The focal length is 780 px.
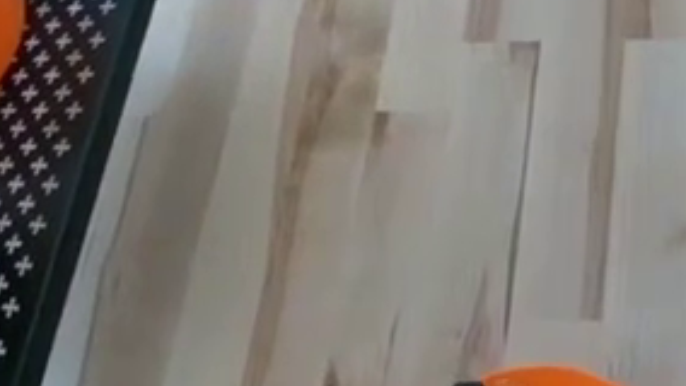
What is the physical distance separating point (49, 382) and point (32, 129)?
0.17 metres

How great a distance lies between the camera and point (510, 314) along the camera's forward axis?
364 mm

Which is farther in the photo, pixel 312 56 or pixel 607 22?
pixel 312 56

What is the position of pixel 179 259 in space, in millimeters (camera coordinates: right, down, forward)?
(-88, 37, 438)

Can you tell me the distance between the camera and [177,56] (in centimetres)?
50.3

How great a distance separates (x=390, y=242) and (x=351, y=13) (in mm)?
149

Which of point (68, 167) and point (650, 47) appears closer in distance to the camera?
point (68, 167)

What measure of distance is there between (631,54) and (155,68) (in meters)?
0.28

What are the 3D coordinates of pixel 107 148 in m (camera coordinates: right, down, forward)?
(-0.090, -0.016, 0.317)

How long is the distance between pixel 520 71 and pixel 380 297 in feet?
0.47

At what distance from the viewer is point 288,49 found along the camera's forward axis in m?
0.48

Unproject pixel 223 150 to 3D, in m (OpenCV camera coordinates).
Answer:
(-0.066, -0.023, 0.460)

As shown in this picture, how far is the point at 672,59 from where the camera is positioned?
393 millimetres

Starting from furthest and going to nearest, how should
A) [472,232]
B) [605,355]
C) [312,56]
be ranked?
[312,56]
[472,232]
[605,355]

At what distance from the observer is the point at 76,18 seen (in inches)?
13.37

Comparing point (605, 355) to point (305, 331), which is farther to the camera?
point (305, 331)

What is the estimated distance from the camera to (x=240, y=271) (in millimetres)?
423

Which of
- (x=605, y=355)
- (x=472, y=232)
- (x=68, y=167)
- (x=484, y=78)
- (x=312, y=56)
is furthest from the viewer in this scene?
(x=312, y=56)

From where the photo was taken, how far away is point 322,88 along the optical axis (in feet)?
1.50

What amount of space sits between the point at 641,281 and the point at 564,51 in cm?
13.5

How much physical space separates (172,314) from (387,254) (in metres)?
0.12

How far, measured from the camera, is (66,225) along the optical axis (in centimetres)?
29.7

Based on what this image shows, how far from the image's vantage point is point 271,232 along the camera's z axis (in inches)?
16.81
